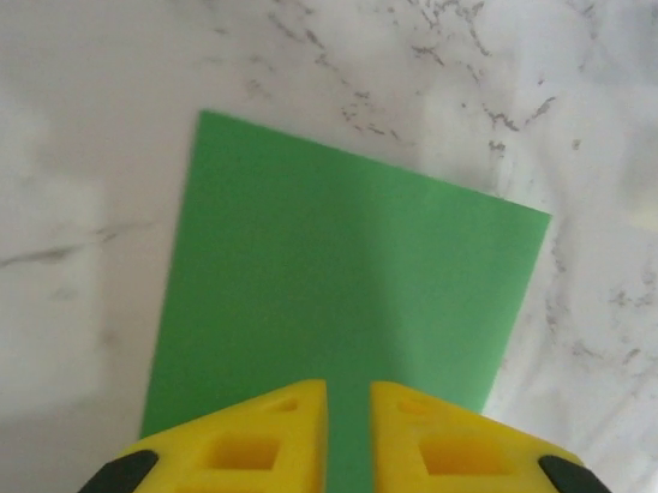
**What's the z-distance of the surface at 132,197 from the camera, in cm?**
About 7.4 cm from the camera.

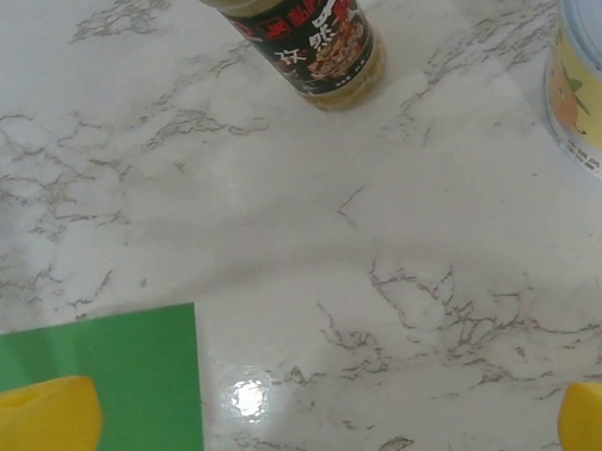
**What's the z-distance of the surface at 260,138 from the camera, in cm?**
About 20.2 cm from the camera.

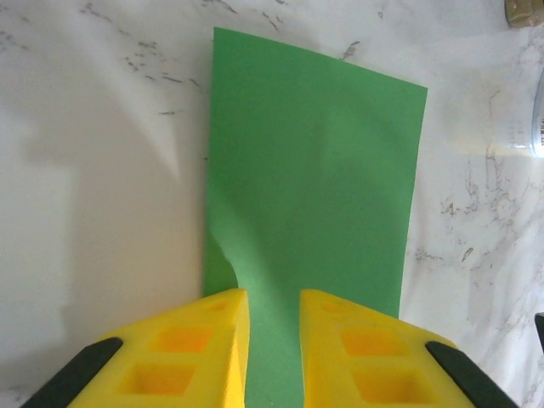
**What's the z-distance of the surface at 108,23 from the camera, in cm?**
About 6.3 cm from the camera.

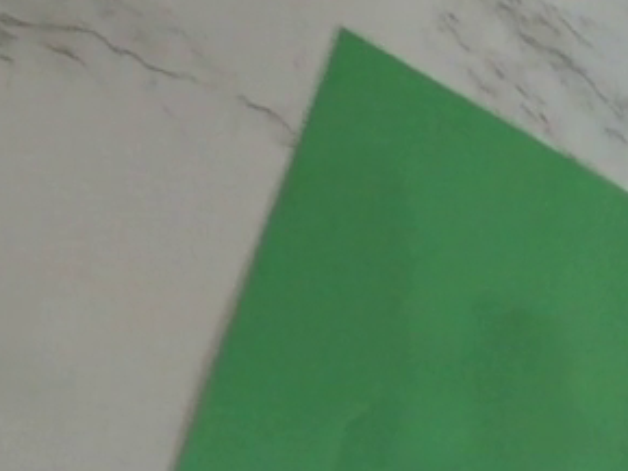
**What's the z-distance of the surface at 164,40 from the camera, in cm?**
About 18.6 cm from the camera.

